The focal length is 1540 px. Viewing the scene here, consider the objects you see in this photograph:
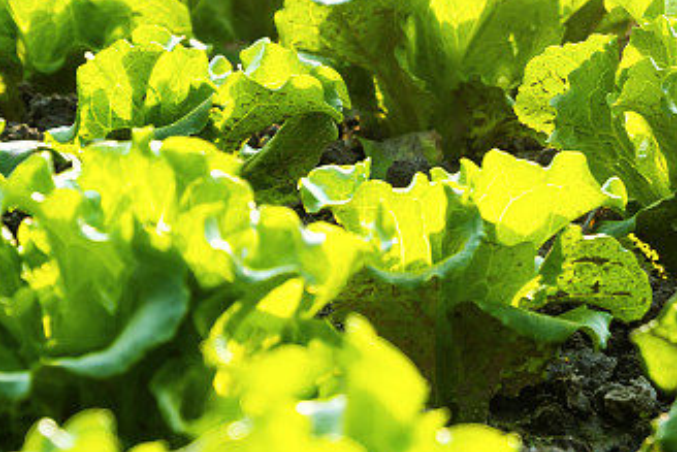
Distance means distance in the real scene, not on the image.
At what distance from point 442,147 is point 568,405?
0.70 meters

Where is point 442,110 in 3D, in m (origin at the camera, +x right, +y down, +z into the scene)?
(0.18, -0.20, 2.66)

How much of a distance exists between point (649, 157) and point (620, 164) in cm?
6

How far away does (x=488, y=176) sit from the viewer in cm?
195

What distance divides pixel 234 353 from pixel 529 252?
49cm

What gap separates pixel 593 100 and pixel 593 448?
563 mm

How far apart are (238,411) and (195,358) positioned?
0.15 metres

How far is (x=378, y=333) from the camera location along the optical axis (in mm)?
2043

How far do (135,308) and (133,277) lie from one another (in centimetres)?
3

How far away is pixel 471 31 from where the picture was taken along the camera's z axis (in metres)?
2.51

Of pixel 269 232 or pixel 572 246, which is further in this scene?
pixel 572 246

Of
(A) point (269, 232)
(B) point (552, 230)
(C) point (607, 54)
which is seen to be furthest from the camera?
(C) point (607, 54)

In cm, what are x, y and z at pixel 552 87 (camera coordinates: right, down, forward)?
(34, -22, 242)

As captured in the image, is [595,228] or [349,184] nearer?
[349,184]

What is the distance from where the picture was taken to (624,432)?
6.86 ft

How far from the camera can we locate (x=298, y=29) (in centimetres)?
261

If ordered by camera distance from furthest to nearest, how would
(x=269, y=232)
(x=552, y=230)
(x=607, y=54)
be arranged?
(x=607, y=54) > (x=552, y=230) > (x=269, y=232)

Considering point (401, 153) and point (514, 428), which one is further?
point (401, 153)

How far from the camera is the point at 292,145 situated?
233 centimetres

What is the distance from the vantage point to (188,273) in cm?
165

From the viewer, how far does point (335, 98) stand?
7.65 feet

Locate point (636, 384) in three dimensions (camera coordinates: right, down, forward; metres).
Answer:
(0.42, 0.22, 2.16)

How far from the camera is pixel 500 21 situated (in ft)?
8.25
